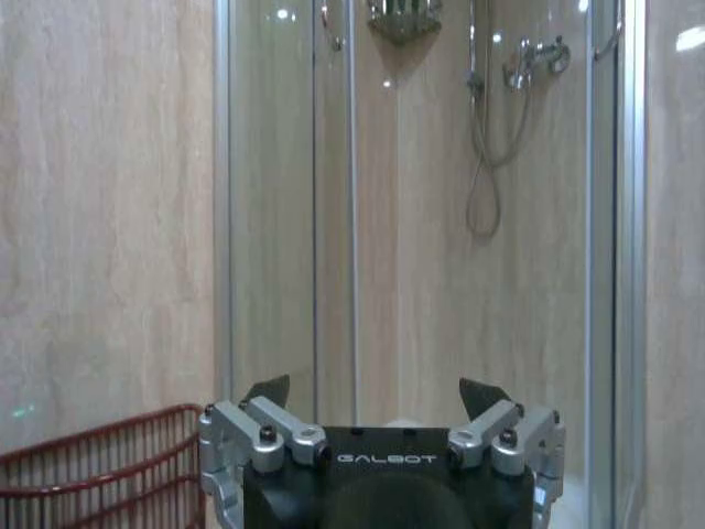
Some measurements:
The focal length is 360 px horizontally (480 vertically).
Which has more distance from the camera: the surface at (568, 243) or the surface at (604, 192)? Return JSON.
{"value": "surface at (568, 243)"}

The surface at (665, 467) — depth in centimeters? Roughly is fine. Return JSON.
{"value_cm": 101}

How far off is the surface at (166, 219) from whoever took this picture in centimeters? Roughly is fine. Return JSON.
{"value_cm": 92}

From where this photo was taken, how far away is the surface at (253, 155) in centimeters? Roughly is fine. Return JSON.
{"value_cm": 93}

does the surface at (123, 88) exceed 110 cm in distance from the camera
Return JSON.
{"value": false}

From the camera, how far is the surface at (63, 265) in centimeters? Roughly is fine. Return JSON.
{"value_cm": 77}

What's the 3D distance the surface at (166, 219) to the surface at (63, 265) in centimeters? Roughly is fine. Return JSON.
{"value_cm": 23}

